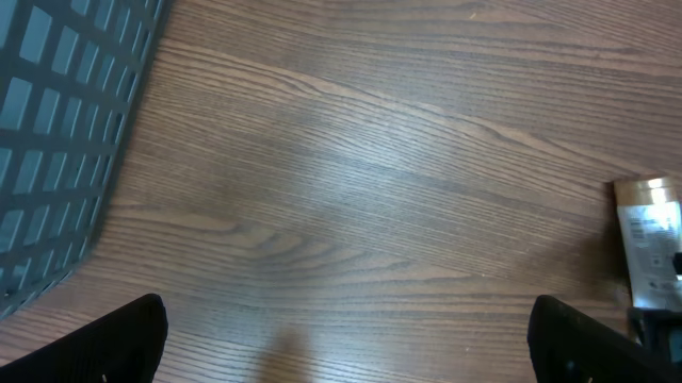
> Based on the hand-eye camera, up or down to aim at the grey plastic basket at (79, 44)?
up
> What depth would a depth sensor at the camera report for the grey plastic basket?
0.202m
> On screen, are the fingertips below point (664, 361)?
no
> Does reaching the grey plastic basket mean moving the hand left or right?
left
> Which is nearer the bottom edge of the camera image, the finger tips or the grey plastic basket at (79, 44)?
the finger tips
